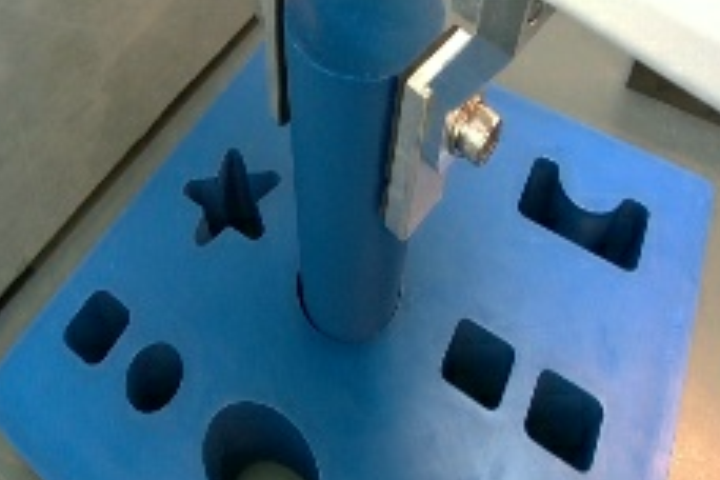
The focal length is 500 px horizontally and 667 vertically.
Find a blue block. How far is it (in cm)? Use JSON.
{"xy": [503, 443], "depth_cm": 17.2}
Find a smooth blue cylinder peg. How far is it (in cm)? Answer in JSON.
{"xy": [355, 20], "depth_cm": 12.3}
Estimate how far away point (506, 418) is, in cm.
17.6
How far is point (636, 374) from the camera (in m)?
0.180
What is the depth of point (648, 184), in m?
0.221
